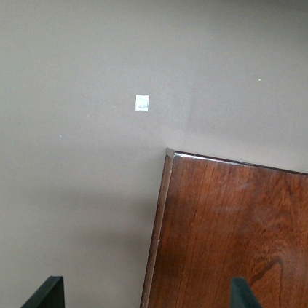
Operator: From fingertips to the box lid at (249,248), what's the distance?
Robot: 228 millimetres.
